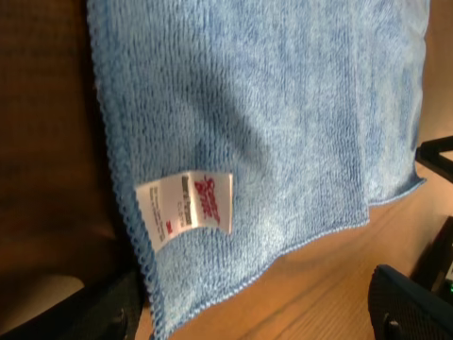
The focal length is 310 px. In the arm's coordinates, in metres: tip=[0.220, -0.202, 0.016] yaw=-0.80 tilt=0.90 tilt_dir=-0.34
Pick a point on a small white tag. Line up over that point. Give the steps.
Small white tag: at (185, 201)
Going straight down, the gripper lands at: (199, 258)
Offset right in the image ≈ -0.007 m
Offset up in the image ≈ 0.022 m
Image right, in the arm's axes = (cos(yaw), sin(yaw)) = (cos(-0.80), sin(-0.80)) = (0.697, -0.717)
Image up, in the arm's axes = (-sin(yaw), cos(yaw)) = (0.717, 0.697)
Move = offset right × image right + offset up × image up = -0.007 × (0.697, -0.717) + 0.022 × (0.717, 0.697) = (0.011, 0.020) m
Target = tip + move = (0.220, -0.202) + (0.011, 0.020) = (0.231, -0.182) m
Distance to move = √(0.011² + 0.020²) = 0.023 m
Already lined up (within 0.02 m)? 0.023 ≥ 0.02, so no
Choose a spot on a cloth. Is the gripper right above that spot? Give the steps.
Cloth: at (260, 90)
Going straight down, the gripper lands at: (199, 258)
Offset right in the image ≈ 0.032 m
Offset up in the image ≈ 0.063 m
Image right, in the arm's axes = (cos(yaw), sin(yaw)) = (cos(-0.80), sin(-0.80)) = (0.697, -0.717)
Image up, in the arm's axes = (-sin(yaw), cos(yaw)) = (0.717, 0.697)
Move = offset right × image right + offset up × image up = 0.032 × (0.697, -0.717) + 0.063 × (0.717, 0.697) = (0.067, 0.021) m
Target = tip + move = (0.220, -0.202) + (0.067, 0.021) = (0.287, -0.181) m
Distance to move = √(0.067² + 0.021²) = 0.070 m
Lined up (within 0.02 m)? 0.070 ≥ 0.02, so no
